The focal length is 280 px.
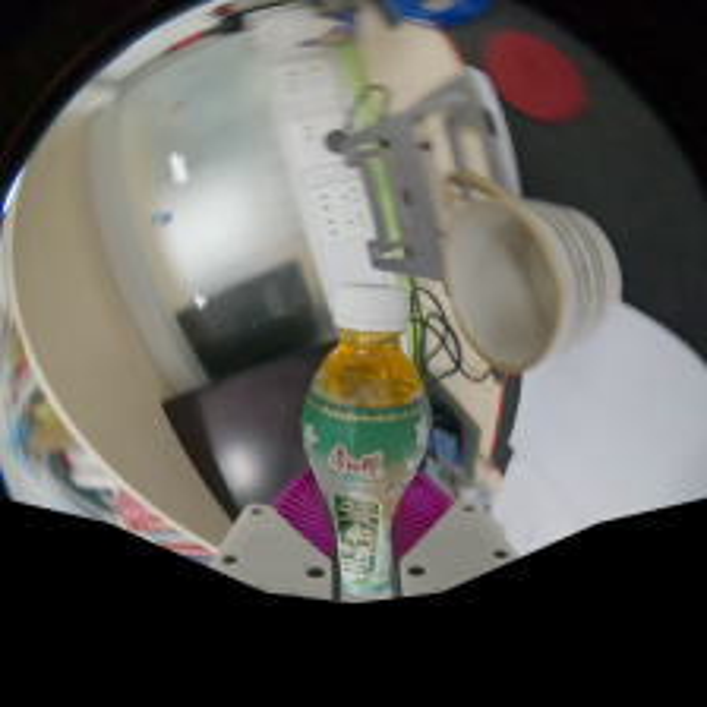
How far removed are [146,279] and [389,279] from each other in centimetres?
39.4

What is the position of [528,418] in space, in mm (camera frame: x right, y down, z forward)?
(179, 67, 236)

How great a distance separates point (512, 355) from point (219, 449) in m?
0.436

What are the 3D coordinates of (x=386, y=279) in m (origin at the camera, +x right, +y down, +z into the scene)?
(0.051, -0.115, 0.421)

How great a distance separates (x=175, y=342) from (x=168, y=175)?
27.8 centimetres

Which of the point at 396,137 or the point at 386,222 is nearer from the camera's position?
the point at 396,137

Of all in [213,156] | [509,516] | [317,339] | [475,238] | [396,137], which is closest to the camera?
[475,238]

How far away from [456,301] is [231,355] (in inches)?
15.70

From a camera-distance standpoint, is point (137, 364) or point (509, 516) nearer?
point (509, 516)

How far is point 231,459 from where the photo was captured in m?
0.404

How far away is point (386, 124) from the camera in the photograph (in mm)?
203

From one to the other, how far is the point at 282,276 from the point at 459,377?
313mm

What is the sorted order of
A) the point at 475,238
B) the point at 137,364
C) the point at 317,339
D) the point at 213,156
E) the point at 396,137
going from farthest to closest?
the point at 317,339, the point at 137,364, the point at 213,156, the point at 396,137, the point at 475,238

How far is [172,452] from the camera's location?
352 mm

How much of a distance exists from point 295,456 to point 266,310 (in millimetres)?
241

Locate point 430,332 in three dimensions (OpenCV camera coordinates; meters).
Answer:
(0.124, -0.032, 0.435)

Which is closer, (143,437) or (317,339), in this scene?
(143,437)

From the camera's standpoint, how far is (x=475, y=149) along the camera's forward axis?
172mm

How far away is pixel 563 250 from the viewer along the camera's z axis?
7.8 cm

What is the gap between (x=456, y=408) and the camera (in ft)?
1.401

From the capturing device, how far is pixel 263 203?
346mm

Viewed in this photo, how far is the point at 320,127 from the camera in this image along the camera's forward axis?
0.906 ft

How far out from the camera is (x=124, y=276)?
0.999 ft
